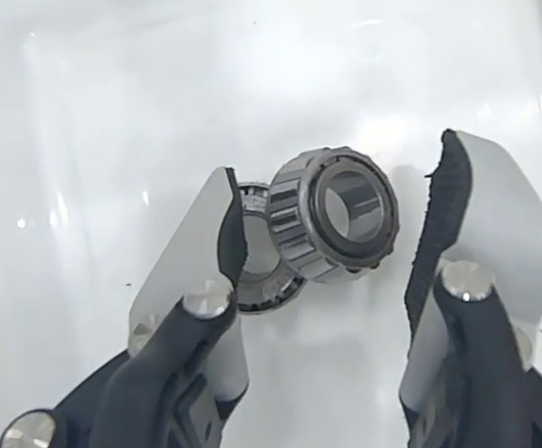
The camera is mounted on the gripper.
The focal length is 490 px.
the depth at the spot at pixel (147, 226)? 16.4 centimeters
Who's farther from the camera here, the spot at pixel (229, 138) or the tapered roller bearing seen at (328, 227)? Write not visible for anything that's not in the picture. The spot at pixel (229, 138)
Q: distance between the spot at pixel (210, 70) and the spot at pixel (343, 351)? 9.9 centimeters
